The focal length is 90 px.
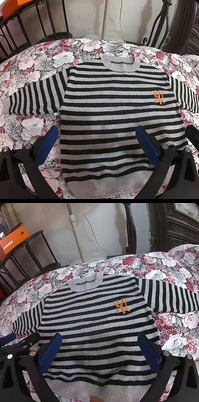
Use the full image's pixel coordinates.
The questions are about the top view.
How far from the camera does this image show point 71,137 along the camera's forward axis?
0.897 ft

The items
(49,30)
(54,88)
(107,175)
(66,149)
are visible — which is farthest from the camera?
(49,30)

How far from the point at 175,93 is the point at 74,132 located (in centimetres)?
46.6

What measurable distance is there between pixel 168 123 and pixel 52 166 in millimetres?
441

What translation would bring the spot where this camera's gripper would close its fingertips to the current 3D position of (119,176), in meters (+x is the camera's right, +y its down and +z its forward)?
(0.051, 0.154, 0.043)

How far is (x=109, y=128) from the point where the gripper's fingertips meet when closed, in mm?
175

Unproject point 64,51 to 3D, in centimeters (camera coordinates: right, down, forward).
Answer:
(-17.5, -24.5, 41.2)

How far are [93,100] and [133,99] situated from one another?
0.146 m

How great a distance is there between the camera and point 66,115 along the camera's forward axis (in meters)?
0.308

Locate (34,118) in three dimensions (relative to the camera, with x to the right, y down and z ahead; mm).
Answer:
(-244, 69, 288)

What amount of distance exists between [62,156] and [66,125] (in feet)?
0.347

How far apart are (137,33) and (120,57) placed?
63.5cm

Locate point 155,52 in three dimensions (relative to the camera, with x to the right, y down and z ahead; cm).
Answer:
(32.4, -27.5, 42.9)

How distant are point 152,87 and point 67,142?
15.50 inches

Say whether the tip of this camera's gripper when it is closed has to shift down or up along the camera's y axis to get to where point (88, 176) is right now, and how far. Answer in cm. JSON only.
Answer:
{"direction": "down", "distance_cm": 15.0}

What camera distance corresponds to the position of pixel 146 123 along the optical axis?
300 mm

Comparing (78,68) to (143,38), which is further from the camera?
(143,38)

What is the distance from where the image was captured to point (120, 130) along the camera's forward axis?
289mm

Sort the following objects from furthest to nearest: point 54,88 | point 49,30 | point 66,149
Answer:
point 49,30 > point 54,88 > point 66,149

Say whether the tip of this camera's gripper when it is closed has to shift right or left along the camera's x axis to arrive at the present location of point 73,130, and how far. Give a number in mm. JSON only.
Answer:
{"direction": "left", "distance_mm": 82}

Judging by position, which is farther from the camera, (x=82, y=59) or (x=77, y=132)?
(x=82, y=59)

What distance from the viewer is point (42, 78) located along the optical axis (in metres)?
0.352

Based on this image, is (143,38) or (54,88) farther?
(143,38)

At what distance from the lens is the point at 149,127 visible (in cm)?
29.1

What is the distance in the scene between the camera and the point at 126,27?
685mm

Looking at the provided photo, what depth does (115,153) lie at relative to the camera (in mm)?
247

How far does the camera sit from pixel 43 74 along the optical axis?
358 mm
